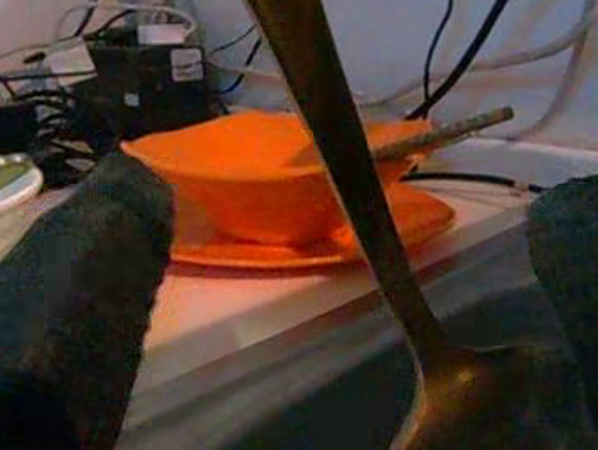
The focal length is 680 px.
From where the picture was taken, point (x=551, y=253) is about 97 millimeters away.
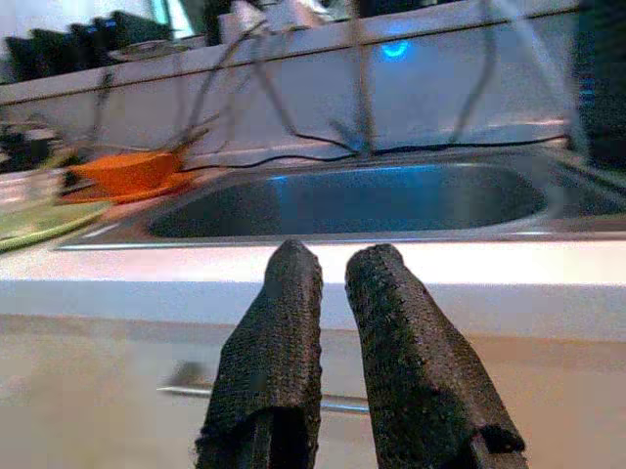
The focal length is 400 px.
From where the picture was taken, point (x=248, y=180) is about 680 millimeters away.
